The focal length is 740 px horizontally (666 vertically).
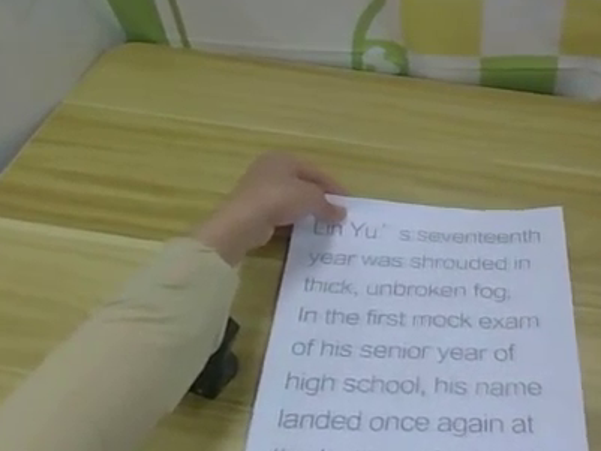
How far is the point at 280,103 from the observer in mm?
689

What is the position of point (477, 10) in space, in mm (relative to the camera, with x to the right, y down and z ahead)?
(150, -206, 605)

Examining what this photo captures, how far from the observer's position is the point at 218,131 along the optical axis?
675 mm

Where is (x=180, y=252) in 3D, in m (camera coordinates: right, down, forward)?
(-0.063, 0.015, 0.429)

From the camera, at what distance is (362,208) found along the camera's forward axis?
58.1 cm

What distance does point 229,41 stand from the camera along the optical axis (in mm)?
730

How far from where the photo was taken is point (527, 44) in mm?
629

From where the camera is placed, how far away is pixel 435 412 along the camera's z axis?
0.48m

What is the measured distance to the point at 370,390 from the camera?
496 mm

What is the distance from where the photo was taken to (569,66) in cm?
63.4

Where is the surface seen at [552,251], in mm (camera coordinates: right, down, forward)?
(189, 23, 537)

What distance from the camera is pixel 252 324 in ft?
1.75
